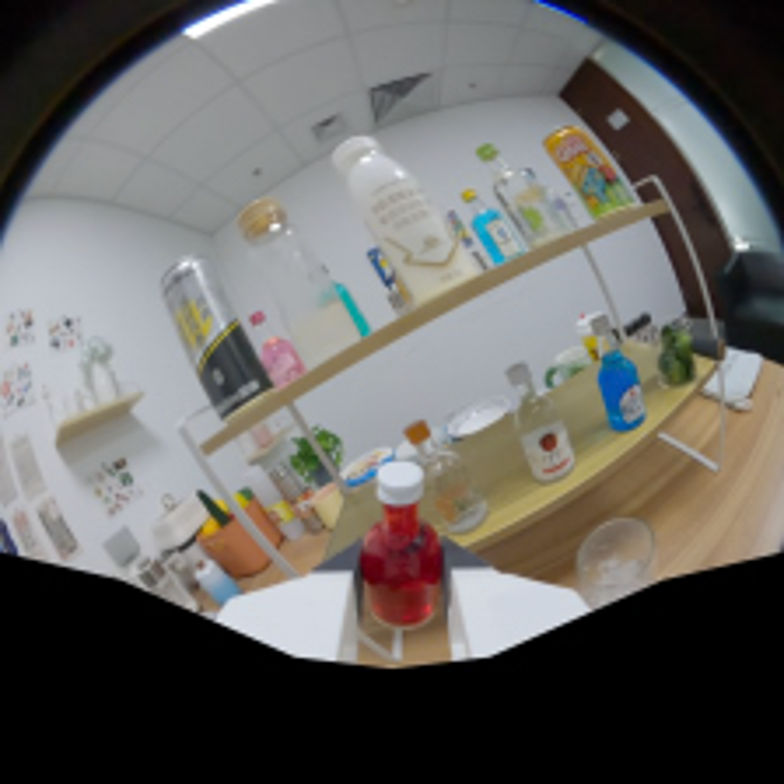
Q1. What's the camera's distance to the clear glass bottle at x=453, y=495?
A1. That's 21.5cm.

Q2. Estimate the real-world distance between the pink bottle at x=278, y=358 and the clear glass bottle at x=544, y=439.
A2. Around 27.3cm, point to point.

